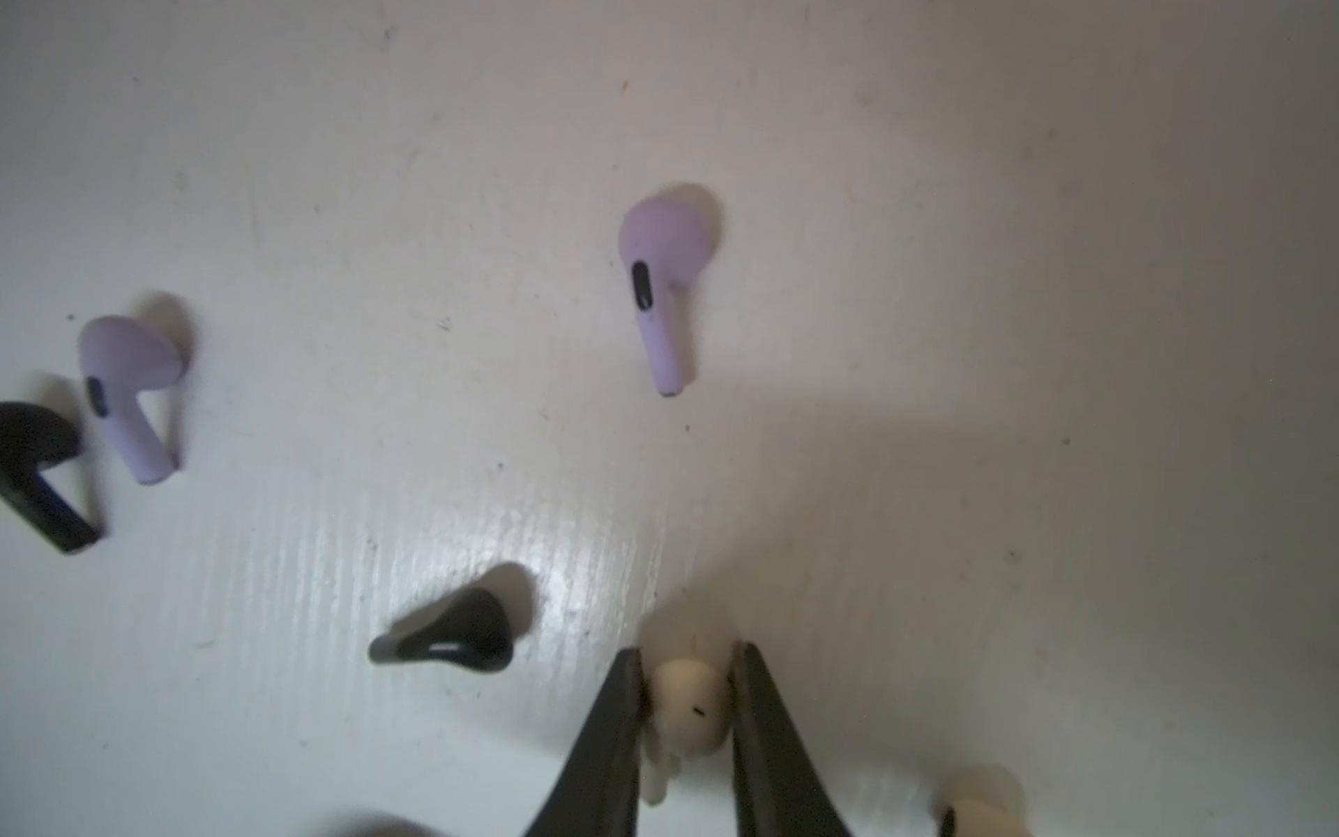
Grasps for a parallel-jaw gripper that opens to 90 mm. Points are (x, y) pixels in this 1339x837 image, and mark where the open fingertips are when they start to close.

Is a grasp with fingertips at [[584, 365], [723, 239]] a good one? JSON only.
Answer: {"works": false, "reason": "slips"}

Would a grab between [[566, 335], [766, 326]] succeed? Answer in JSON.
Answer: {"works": true}

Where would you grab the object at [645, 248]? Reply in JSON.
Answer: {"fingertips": [[561, 288], [748, 316]]}

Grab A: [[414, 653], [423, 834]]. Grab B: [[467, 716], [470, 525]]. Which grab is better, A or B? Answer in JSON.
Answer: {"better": "B", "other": "finger_hits_object"}

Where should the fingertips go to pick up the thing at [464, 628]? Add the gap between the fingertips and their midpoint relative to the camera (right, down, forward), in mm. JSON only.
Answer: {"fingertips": [[462, 762], [467, 473]], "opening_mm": 59, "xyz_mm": [-46, 42, 97]}

